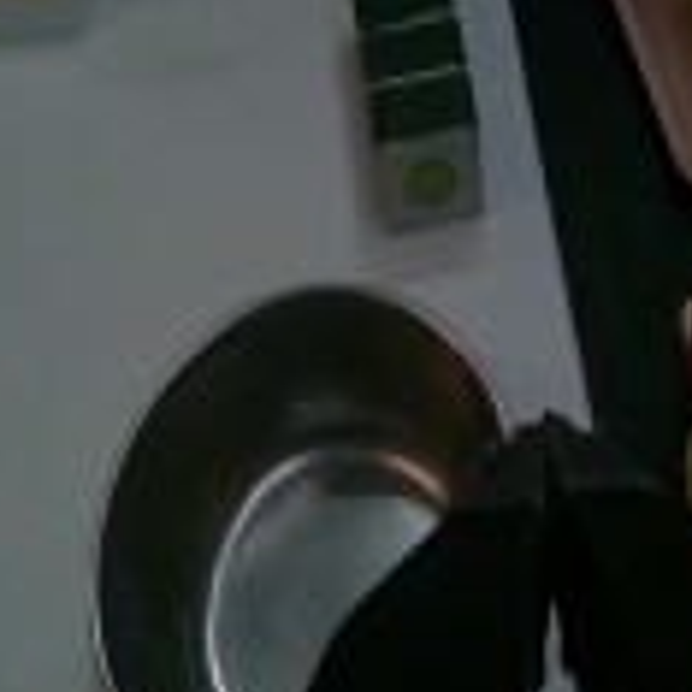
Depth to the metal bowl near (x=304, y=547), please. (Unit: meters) 0.30 m
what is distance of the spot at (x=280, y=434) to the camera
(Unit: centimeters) 31 cm
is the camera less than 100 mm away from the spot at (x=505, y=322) No
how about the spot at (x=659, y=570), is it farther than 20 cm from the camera No
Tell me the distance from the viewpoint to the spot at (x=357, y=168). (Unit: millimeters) 376 mm
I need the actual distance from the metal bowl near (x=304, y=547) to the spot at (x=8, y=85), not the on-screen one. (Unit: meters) 0.22 m
